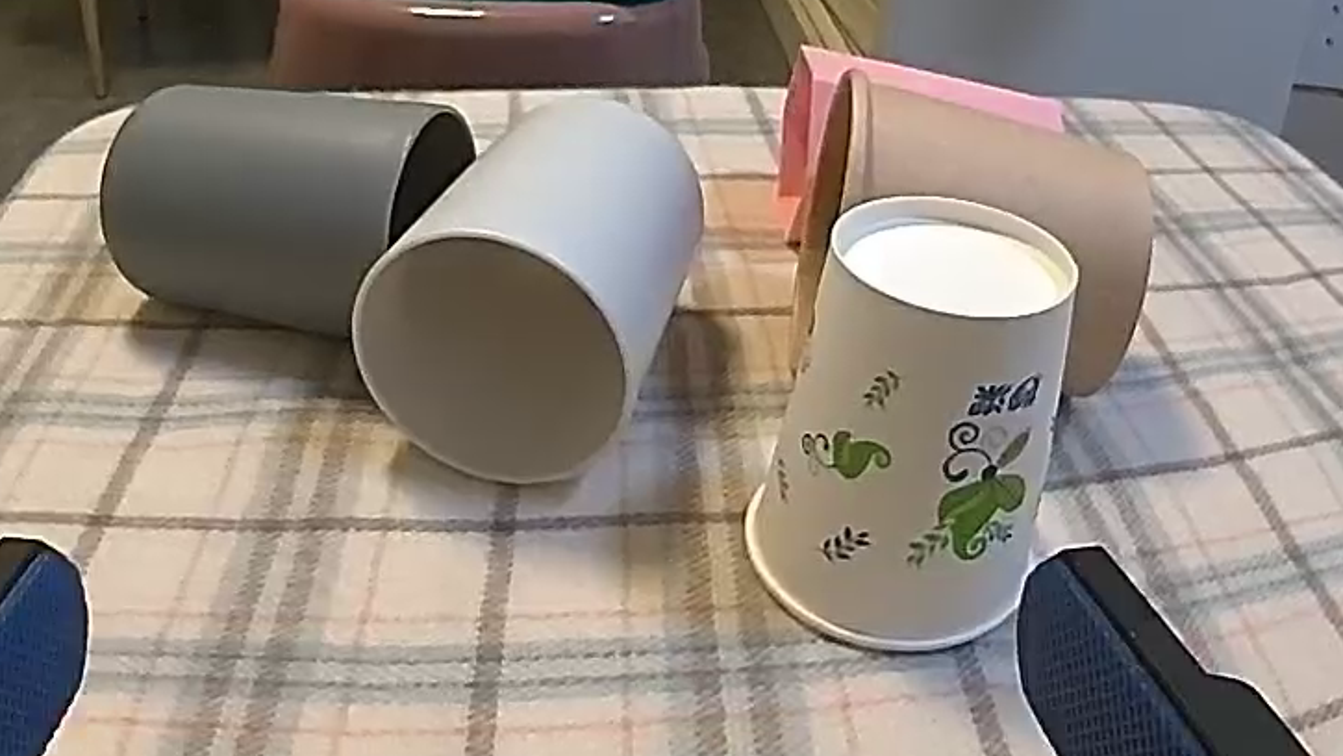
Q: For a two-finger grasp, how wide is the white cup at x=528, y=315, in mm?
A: I'd put it at 65 millimetres.
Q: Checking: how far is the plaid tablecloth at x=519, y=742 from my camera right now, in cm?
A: About 21.4 centimetres from the camera.
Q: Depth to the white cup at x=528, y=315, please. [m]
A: Roughly 0.261 metres from the viewpoint.
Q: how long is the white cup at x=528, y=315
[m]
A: About 0.112 metres, I think.
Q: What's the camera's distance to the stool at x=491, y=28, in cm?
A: Estimated at 79.3 centimetres.
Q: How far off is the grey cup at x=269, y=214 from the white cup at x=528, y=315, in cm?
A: Straight line: 9.2 centimetres.
